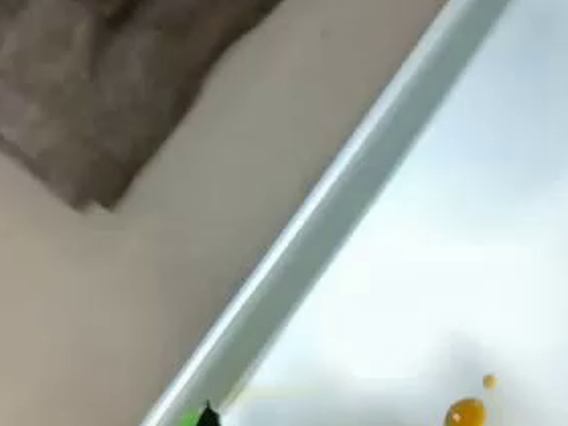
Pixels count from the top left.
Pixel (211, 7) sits 251 mm from the camera.
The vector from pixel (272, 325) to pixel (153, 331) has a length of 41 mm.
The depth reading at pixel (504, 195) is 249 mm.
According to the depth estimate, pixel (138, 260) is 247 mm from the camera.
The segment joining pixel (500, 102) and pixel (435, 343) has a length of 88 mm.
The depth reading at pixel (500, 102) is 254 mm.
